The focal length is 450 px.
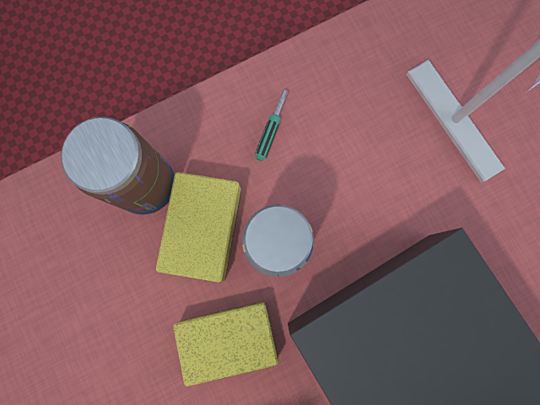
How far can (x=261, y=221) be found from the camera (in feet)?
1.352

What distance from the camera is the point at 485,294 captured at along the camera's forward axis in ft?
1.398

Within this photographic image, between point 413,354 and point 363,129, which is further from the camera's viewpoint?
point 363,129

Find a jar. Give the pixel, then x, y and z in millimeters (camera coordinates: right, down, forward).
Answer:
(278, 240), at (7, 35, 409)

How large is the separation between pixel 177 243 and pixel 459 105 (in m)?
0.368

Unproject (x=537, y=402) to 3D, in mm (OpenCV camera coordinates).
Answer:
(242, 182, 411)

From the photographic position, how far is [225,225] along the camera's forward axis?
496mm

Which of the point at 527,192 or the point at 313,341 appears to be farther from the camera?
the point at 527,192

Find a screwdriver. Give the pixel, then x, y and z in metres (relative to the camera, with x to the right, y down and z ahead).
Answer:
[270,131], at (0.001, -0.085, 0.539)

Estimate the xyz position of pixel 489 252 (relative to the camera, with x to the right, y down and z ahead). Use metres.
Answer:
(0.256, 0.059, 0.528)

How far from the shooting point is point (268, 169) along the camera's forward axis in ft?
1.793

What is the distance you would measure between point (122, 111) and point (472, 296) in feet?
3.653

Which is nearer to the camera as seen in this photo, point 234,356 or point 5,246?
point 234,356

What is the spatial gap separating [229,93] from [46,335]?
0.358 meters

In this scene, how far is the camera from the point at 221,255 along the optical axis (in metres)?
0.491

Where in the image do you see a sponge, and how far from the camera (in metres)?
(225, 343), 0.485 metres

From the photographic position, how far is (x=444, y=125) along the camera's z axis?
54.3 centimetres

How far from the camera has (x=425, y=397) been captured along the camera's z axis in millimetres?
413

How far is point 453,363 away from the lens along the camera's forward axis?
41.7 centimetres

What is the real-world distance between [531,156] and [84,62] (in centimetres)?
120.0
